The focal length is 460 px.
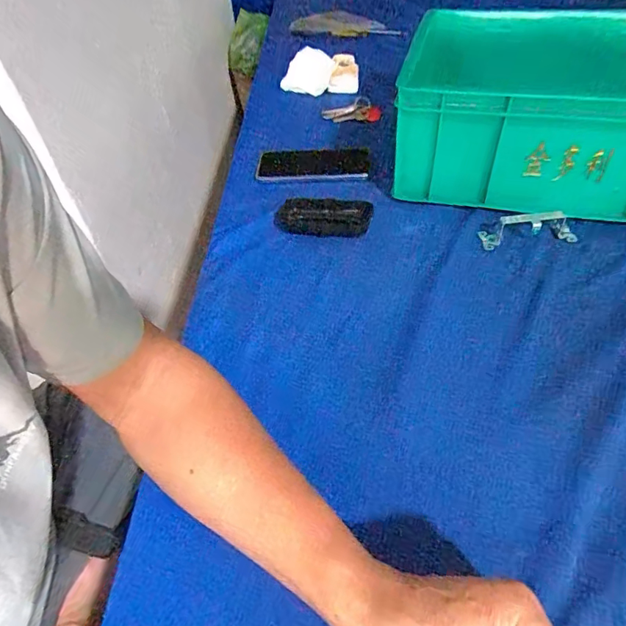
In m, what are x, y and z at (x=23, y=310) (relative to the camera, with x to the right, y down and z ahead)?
(-0.162, -0.001, 0.259)

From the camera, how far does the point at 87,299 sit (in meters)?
0.289

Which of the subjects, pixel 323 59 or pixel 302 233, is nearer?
pixel 302 233

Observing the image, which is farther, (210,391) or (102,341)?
(210,391)

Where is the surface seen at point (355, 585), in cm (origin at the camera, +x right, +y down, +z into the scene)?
(2.3, 14.9, 25.2)

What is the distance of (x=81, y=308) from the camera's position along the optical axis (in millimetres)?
285

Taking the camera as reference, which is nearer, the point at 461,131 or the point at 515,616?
the point at 515,616

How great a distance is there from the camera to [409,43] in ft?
3.349

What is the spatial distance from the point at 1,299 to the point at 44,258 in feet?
0.105

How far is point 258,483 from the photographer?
0.297 meters

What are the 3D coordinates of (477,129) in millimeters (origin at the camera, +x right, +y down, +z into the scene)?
(186, -207, 520)

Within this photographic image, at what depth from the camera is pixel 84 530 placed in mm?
425

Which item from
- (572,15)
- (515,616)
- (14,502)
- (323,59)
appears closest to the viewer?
(515,616)

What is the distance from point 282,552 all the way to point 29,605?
15.5cm

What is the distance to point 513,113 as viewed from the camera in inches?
18.76

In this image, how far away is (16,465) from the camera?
270mm

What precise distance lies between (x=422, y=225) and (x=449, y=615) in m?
0.433

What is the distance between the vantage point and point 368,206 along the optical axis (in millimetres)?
568

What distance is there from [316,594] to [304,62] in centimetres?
86.3

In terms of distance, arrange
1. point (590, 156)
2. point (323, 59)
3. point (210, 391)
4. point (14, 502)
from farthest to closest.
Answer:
point (323, 59) > point (590, 156) > point (210, 391) > point (14, 502)

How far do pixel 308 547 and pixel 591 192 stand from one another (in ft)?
1.655

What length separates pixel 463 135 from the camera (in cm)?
54.2
